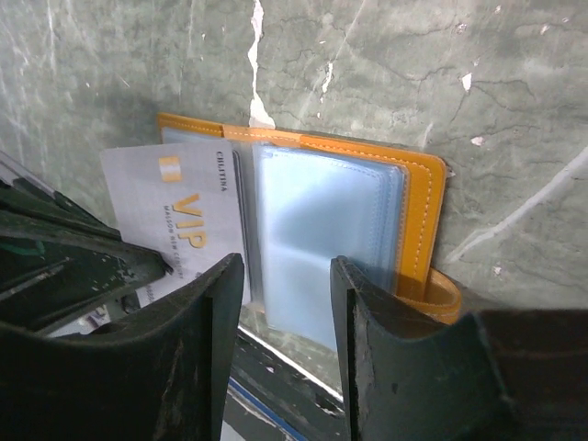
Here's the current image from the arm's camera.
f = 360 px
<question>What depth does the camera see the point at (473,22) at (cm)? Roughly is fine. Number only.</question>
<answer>10</answer>
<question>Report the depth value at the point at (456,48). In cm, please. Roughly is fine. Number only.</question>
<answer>10</answer>
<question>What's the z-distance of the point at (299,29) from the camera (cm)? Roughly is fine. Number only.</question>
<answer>13</answer>
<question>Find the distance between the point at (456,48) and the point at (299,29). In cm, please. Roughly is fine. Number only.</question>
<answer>6</answer>
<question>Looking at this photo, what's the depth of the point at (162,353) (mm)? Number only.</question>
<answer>61</answer>
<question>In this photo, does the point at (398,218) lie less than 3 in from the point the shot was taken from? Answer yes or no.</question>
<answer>no</answer>
